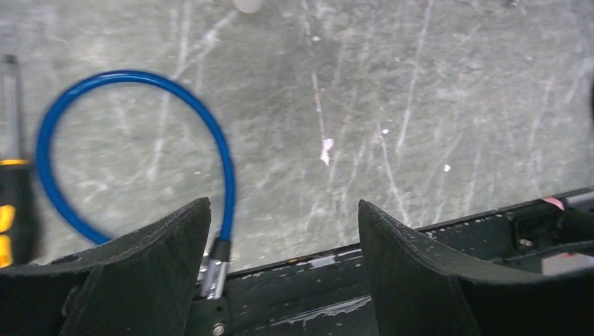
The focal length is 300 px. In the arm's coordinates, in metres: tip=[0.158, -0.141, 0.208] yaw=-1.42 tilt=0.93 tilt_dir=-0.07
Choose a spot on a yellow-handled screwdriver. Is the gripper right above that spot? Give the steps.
Yellow-handled screwdriver: pixel (19, 220)
Where the gripper would land: (240, 186)
Error right in the picture ≈ -0.203 m
Error up in the picture ≈ -0.030 m
Picture right, in the arm's axes = (cos(yaw), sin(yaw)) = (cos(-1.42), sin(-1.42)) = (0.150, -0.989)
Picture up, in the arm's axes = (-sin(yaw), cos(yaw)) = (0.989, 0.150)
Move = error right · picture right + error up · picture up = -0.203 · (0.150, -0.989) + (-0.030) · (0.989, 0.150) = (-0.060, 0.196) m
New position = tip + move = (0.158, -0.141) + (-0.060, 0.196) = (0.098, 0.055) m
Distance to move = √((-0.060)² + 0.196²) = 0.205 m
Lined up (within 0.02 m)? 0.205 ≥ 0.02, so no
